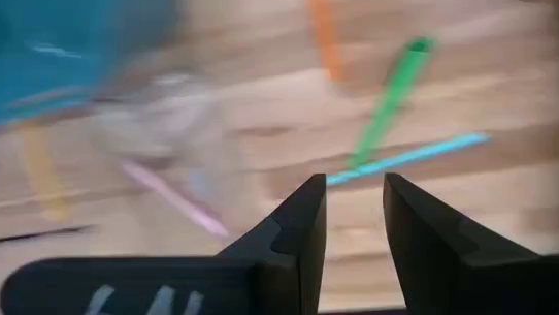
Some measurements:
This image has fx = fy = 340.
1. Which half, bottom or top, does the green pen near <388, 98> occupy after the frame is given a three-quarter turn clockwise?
top
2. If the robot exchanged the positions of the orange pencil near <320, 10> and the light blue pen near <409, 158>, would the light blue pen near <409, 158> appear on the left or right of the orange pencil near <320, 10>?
left
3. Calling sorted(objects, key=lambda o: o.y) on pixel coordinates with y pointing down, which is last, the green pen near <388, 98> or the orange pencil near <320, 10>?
the green pen
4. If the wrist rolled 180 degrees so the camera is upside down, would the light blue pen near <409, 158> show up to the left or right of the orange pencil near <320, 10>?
left
